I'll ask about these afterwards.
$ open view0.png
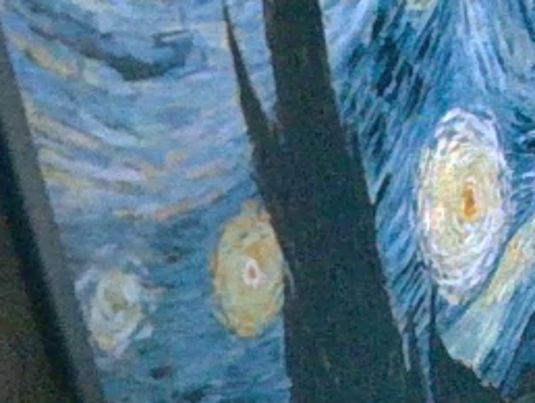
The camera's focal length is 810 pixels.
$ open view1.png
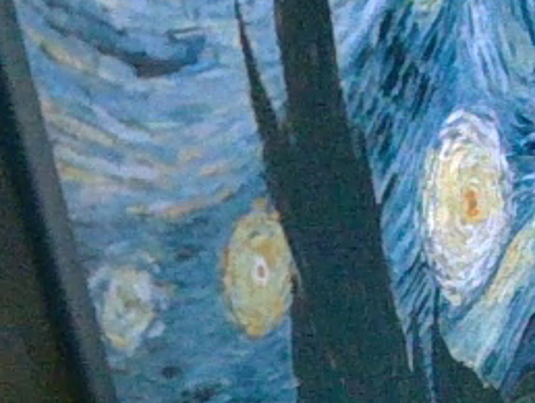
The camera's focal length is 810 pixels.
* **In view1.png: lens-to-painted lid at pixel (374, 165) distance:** 8.6 centimeters
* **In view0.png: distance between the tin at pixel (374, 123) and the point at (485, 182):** 2.6 centimeters
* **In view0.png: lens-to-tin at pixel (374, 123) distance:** 8.7 centimeters
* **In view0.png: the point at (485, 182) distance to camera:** 10.6 centimeters
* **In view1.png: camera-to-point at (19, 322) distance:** 6.3 centimeters
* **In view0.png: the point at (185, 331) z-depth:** 6.8 centimeters
